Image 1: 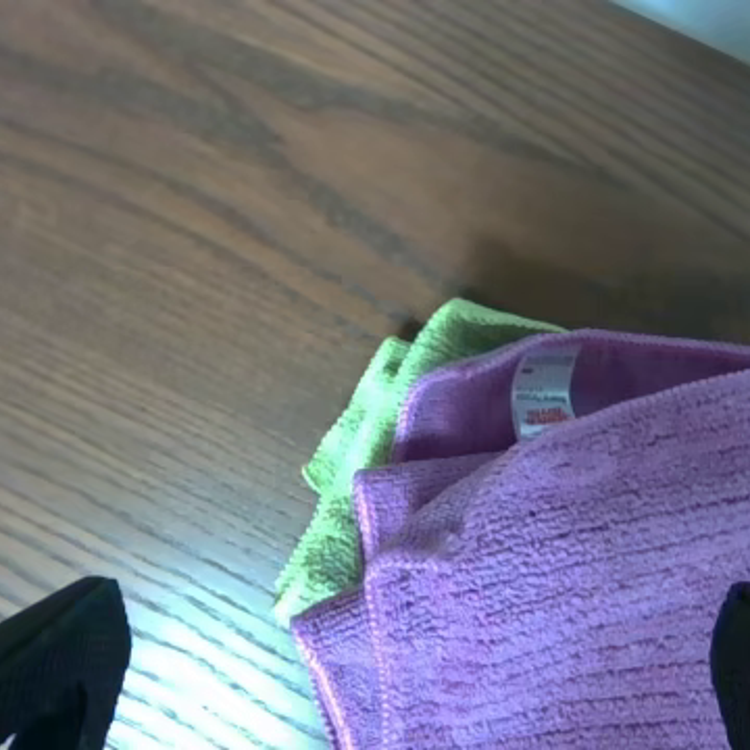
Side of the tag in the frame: right.
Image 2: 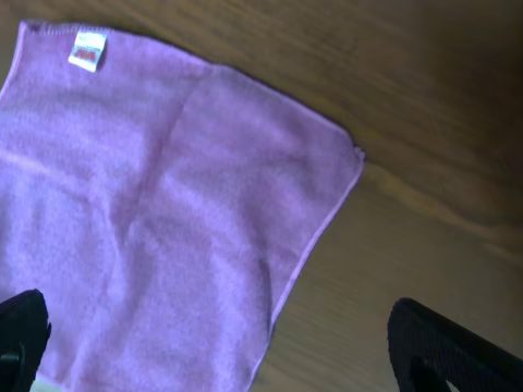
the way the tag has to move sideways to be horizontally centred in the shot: right.
